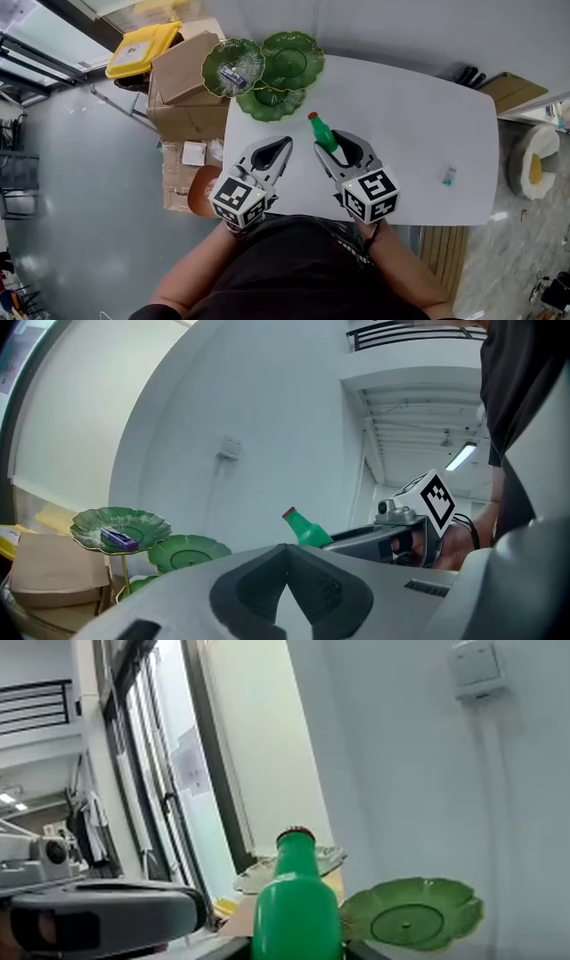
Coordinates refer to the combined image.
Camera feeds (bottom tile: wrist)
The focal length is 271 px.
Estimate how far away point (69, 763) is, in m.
3.922
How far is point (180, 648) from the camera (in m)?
1.555
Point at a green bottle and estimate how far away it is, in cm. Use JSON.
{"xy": [295, 948], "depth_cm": 9.3}
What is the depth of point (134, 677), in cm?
213.6
